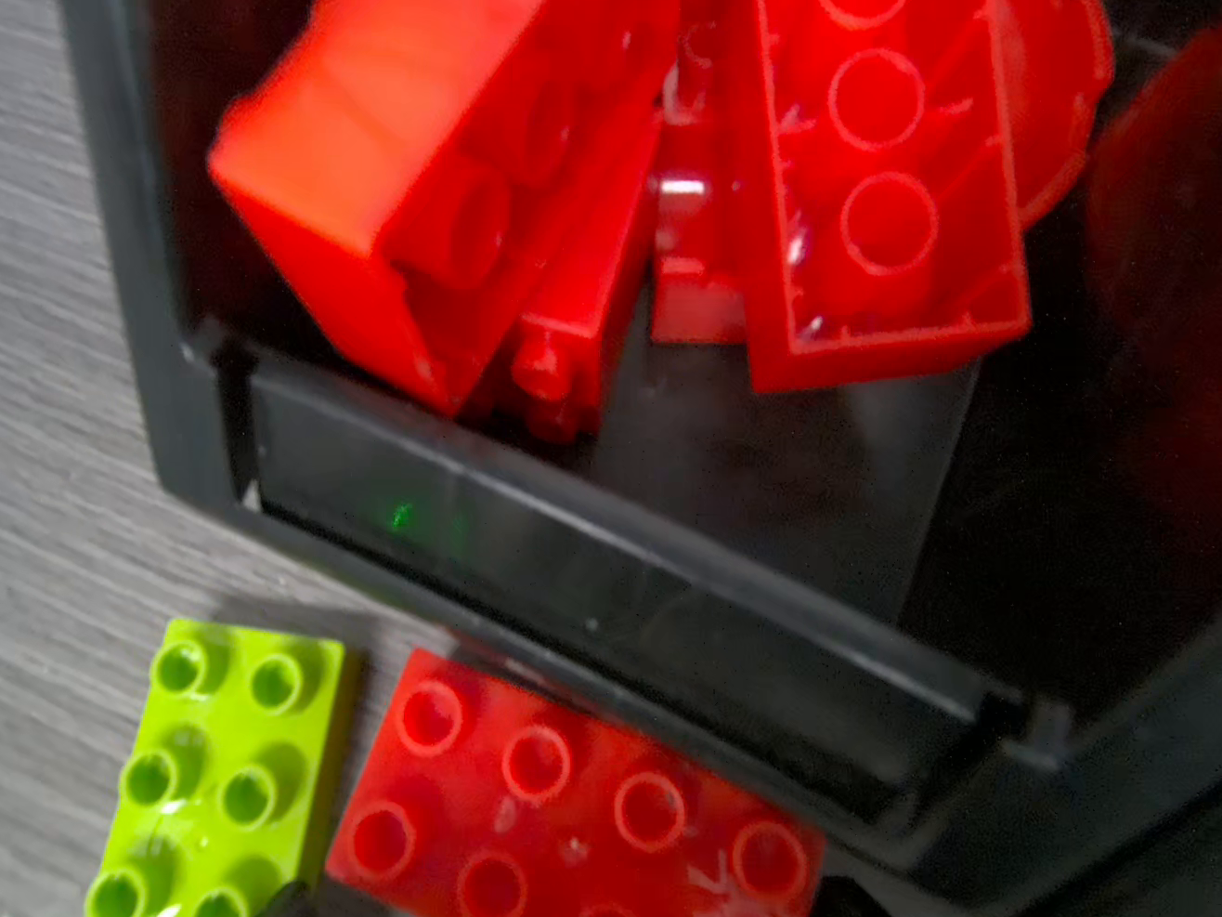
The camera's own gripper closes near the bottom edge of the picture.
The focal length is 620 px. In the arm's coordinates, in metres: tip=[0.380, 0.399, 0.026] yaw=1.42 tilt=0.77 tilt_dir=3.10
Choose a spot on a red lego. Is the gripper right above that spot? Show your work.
Red lego: pixel (526, 825)
Where the gripper would land: (569, 908)
Offset right in the picture ≈ -0.004 m
Offset up in the picture ≈ 0.013 m
Picture right, in the arm's axes = (cos(yaw), sin(yaw)) = (cos(1.42), sin(1.42)) = (0.150, 0.989)
Picture up, in the arm's axes = (-sin(yaw), cos(yaw)) = (-0.989, 0.150)
Move = offset right × picture right + offset up × picture up = -0.004 × (0.150, 0.989) + 0.013 × (-0.989, 0.150) = (-0.013, -0.002) m
Goal = tip + move = (0.380, 0.399) + (-0.013, -0.002) = (0.367, 0.397) m
Distance to move = √((-0.013)² + (-0.002)²) = 0.013 m
Lined up (within 0.02 m)? 0.013 < 0.02, so yes
